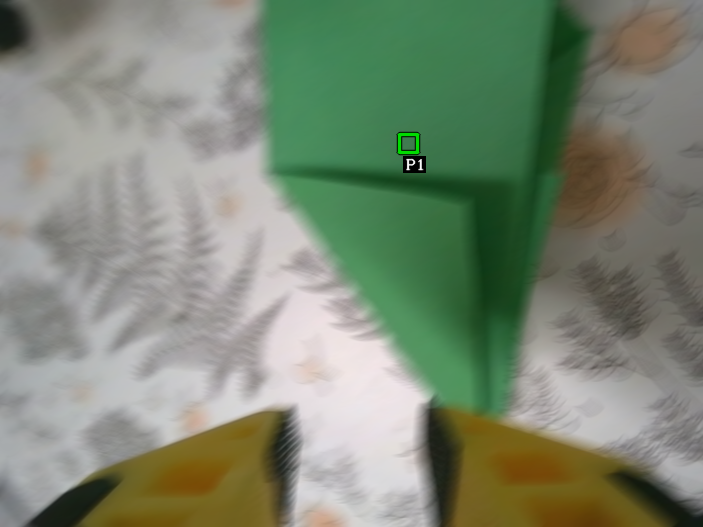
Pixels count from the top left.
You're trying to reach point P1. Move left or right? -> right
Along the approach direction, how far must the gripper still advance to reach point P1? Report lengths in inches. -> 2.9
